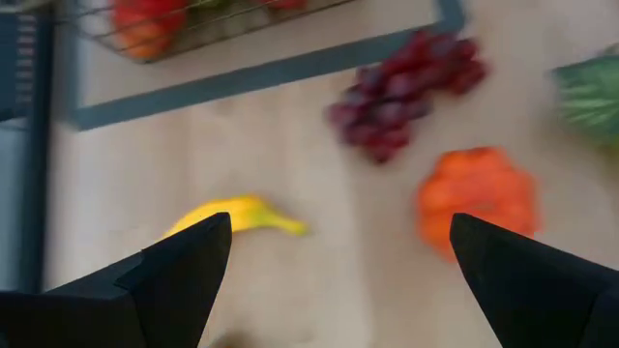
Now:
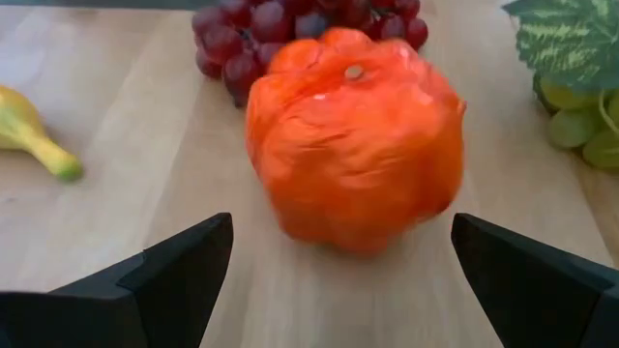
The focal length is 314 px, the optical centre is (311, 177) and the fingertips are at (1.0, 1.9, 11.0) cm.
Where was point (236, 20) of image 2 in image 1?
[365, 117]
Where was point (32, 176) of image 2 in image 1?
[280, 237]
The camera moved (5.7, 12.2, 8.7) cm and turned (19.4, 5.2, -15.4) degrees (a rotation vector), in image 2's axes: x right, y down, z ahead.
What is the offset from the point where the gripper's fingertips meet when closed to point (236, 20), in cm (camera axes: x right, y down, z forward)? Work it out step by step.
In image 1: (365, 117)
Lens distortion: small
With the camera's turn undone = (365, 117) rotated by (-19.4, -5.2, 15.4) degrees = (336, 236)
Shift in y = 236 - 20 = 216 px
Pixels from centre = 236 - 177 = 59 px
Depth = (focal length * move down - pixels from centre * move ahead) / shift = (314 * 12.2 - 59 * 8.7) / 216 = (3830.8 - 513.3) / 216 = 3317.5 / 216 = 15.4 cm
Right of the camera = (x - centre x) * depth / focal length = (236 - 311) * 15.4 / 314 = -3.7 cm
Down from the camera = (y - centre y) * depth / focal length = (20 - 177) * 15.4 / 314 = -7.7 cm
Offset = (right, down, depth) - fingertips = (-3.7, -7.7, 15.4) - (1.0, 1.9, 11.0) = (-4.7, -9.6, 4.4) cm
Is that point where the fingertips would close? no
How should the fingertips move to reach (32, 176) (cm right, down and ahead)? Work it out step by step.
In image 1: (280, 237)
Lens distortion: small
With the camera's turn undone = (280, 237) rotated by (-19.4, -5.2, 15.4) degrees = (212, 344)
Shift in x = 212 - 32 = 180 px
Pixels from centre = 212 - 311 = -99 px
Depth = (focal length * move right - pixels from centre * move ahead) / shift = (314 * 5.7 - (-99) * 8.7) / 180 = (1789.8 - (-861.3)) / 180 = 2651.1 / 180 = 14.7 cm
Right of the camera ~ -13.3 cm
Down from the camera ~ 0.0 cm
Offset = (right, down, depth) - fingertips = (-13.3, 0.0, 14.7) - (1.0, 1.9, 11.0) = (-14.3, -1.9, 3.7) cm
Is that point where the fingertips would close? no
